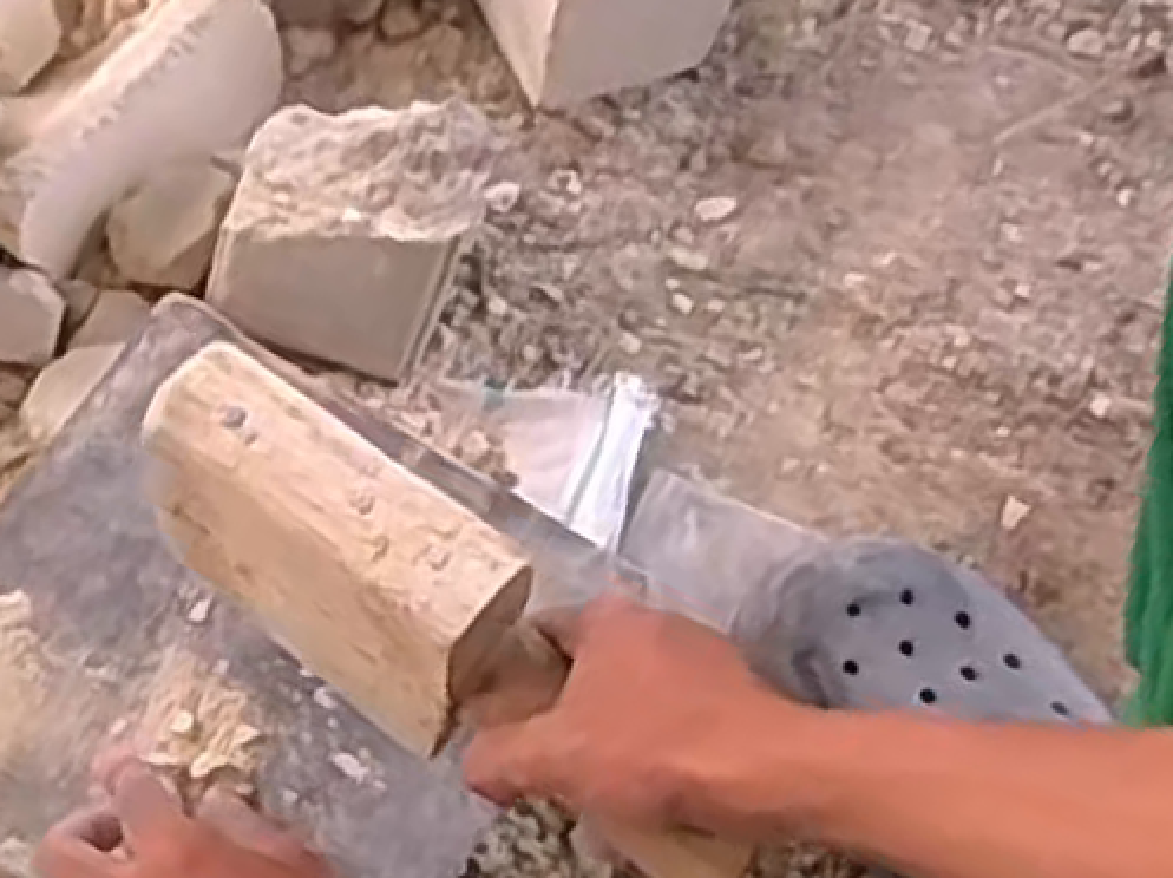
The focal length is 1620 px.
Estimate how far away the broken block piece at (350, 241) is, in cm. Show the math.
Opposite edges: (459, 101), (366, 376)
Actual size ≈ 13.5 cm
Apparent size = √((459 − 366)² + (376 − 101)²) = 290 px
Depth = focal length × actual size / apparent size = 1620 × 13.5 / 290 = 75.4 cm
